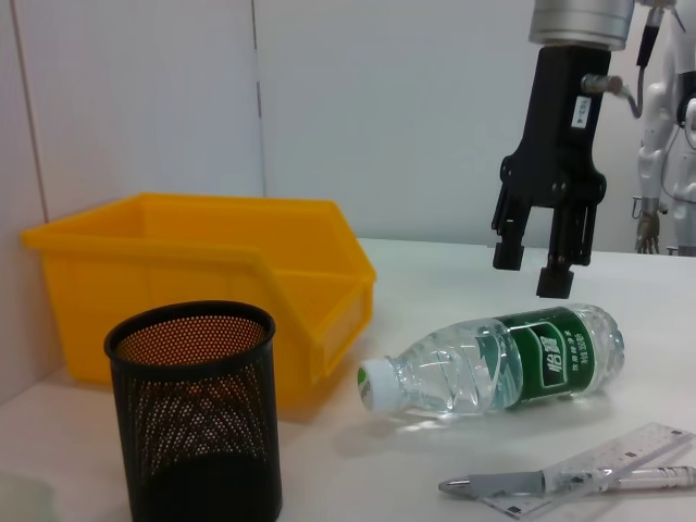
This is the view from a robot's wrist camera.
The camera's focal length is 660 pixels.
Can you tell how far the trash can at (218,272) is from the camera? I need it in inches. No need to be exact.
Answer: 17
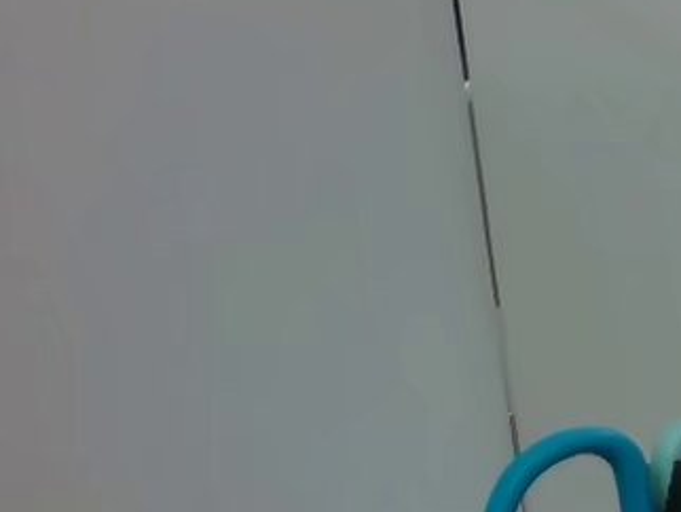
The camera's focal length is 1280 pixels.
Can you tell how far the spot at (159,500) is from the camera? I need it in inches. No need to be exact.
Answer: 19
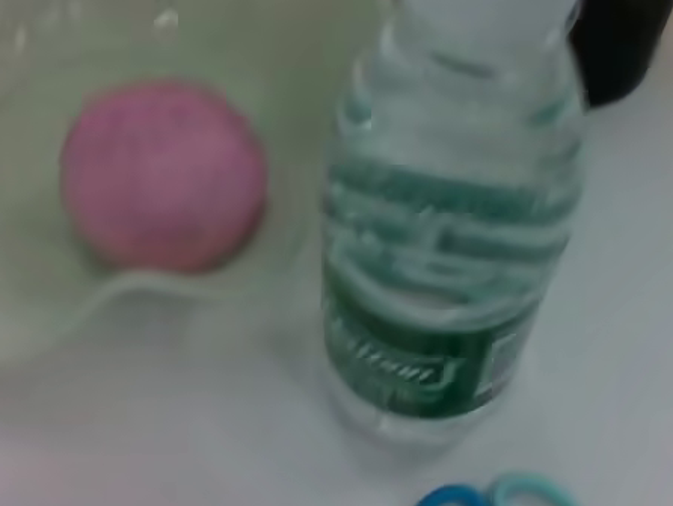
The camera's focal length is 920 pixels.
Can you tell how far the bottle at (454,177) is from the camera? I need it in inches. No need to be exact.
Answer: 7
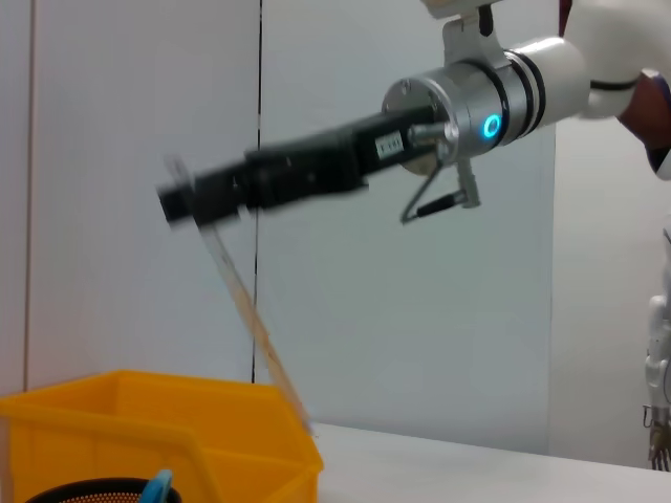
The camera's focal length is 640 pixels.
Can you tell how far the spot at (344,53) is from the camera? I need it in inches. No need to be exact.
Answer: 34
